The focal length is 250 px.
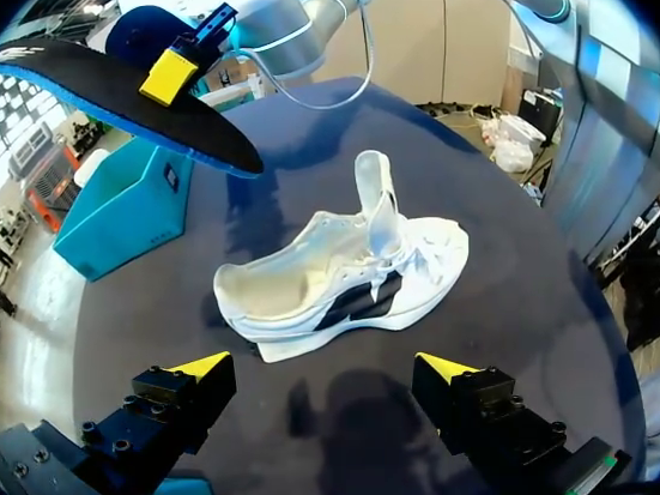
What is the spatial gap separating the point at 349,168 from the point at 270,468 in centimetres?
48.4

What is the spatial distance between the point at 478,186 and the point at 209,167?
60.1 cm

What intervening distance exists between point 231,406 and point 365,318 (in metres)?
0.187

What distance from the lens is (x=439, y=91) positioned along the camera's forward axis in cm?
206.8

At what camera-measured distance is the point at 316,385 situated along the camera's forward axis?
0.801ft

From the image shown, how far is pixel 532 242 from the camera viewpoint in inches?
12.27

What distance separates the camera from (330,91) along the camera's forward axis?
2.550ft

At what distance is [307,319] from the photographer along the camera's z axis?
0.213 meters

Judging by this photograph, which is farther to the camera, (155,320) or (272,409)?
(155,320)

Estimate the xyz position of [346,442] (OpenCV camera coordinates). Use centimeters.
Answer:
(1.8, 19.7, 20.1)

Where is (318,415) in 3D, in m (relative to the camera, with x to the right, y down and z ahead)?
(-0.012, 0.175, 0.223)

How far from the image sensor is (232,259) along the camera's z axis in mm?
366

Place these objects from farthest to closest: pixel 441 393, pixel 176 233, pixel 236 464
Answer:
1. pixel 176 233
2. pixel 236 464
3. pixel 441 393

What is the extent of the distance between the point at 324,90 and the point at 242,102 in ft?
3.695

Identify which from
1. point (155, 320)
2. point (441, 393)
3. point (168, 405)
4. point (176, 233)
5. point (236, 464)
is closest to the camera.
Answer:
point (168, 405)

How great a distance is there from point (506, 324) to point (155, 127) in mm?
367

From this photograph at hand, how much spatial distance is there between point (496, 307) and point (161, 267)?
527 millimetres

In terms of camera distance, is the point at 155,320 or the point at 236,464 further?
the point at 155,320

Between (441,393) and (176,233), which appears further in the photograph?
(176,233)

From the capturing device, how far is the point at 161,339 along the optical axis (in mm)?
294

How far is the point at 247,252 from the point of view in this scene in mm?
371

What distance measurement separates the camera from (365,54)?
168.9 cm

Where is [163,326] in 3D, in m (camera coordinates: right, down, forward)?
(-0.250, 0.116, 0.308)
